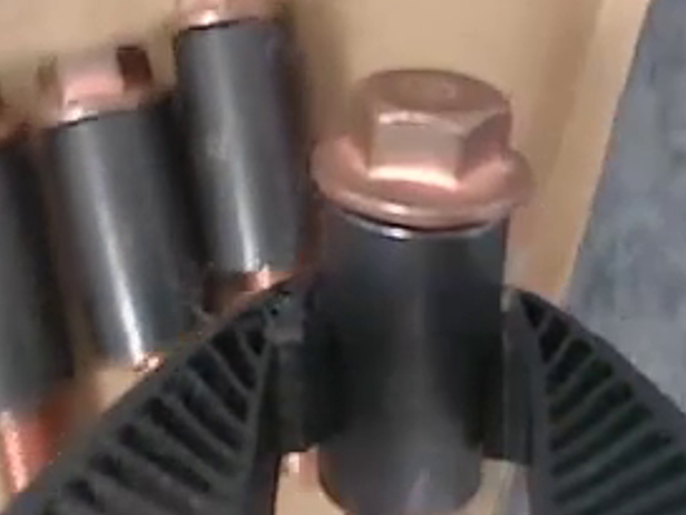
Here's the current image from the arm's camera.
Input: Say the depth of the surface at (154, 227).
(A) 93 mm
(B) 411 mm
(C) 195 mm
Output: C
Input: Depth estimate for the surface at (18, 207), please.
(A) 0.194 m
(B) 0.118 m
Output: A
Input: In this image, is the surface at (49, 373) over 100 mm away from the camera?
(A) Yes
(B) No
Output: A
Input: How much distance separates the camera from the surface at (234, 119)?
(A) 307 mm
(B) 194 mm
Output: B
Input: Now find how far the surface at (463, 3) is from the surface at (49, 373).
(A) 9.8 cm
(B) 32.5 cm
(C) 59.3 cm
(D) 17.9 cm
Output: A
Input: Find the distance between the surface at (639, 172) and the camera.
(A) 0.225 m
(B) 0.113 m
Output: A
